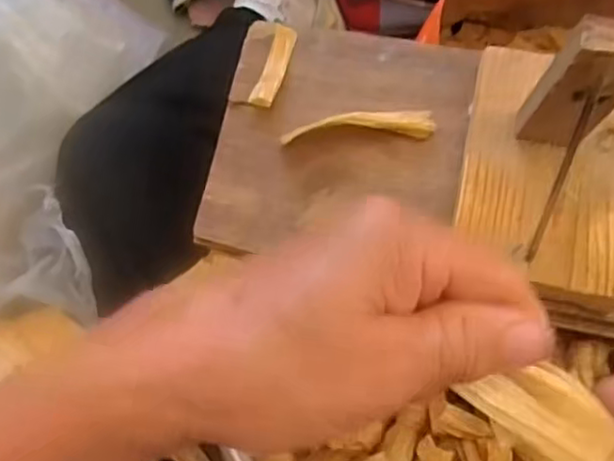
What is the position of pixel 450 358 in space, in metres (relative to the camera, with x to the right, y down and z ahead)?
(0.039, 0.035, 0.185)

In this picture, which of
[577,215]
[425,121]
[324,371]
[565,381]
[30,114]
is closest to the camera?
[324,371]

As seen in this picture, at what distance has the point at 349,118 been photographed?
390mm

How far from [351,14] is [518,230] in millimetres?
519

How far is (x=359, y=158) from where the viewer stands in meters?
0.396

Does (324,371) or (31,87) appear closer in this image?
(324,371)

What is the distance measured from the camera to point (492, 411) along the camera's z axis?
0.217 meters

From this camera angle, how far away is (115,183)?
1.353 ft

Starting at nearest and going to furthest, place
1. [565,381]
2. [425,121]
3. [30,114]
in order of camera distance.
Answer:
[565,381] < [425,121] < [30,114]

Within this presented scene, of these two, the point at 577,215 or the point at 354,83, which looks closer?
the point at 577,215

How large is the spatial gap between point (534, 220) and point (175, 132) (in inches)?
9.42

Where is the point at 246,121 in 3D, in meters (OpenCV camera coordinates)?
(-0.037, -0.066, 0.408)

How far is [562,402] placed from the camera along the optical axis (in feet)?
0.716

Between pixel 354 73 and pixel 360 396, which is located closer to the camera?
pixel 360 396

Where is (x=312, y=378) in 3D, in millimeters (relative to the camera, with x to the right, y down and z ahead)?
(1, 38, 170)

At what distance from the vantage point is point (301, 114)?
40.6 centimetres

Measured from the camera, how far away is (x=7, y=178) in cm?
42.5

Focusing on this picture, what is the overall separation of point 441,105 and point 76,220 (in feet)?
0.753

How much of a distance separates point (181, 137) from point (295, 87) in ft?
0.295

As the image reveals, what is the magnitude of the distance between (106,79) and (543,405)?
1.344 feet

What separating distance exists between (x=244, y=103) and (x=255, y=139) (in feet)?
0.083

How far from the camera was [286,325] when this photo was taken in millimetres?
170

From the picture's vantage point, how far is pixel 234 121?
16.08 inches
